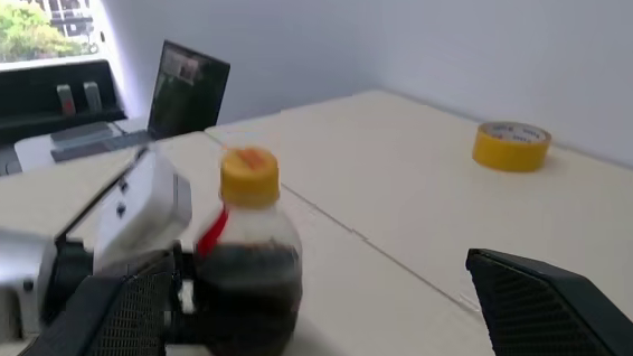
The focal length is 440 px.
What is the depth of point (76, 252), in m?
0.239
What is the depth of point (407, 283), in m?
0.376
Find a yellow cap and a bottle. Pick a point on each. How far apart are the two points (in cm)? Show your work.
Yellow cap: at (249, 170), depth ≈ 22.6 cm
Bottle: at (242, 232), depth ≈ 23.8 cm
Gap in the image plane ≈ 3.2 cm
Depth gap = 23.8 - 22.6 = 1.2 cm
Total distance = √(gap in the image plane² + depth gap²) = √(3.2² + 1.2²) = 3.4 cm
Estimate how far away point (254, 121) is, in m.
0.744
